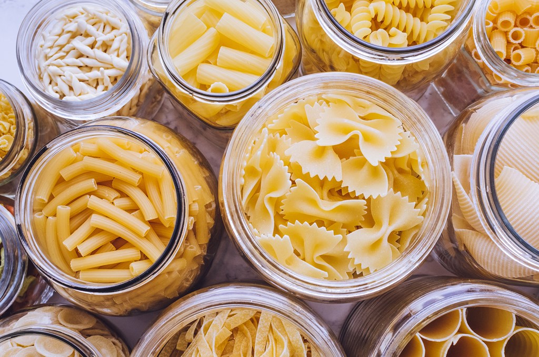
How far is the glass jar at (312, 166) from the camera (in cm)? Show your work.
Edge pixels: (219, 186), (451, 186)
Real size: about 11.4 cm
Size in the image = 451 - 219 = 232 px
Focal length: about 600 px
Distance = focal length * real size / size in the image = 600 * 11.4 / 232 = 29.5 cm
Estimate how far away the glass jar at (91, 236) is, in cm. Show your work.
Edge pixels: (15, 220), (222, 222)
Real size: about 10.4 cm
Size in the image = sqrt((222 - 15)^2 + (222 - 220)^2) = 207 px
Distance = focal length * real size / size in the image = 600 * 10.4 / 207 = 30.1 cm
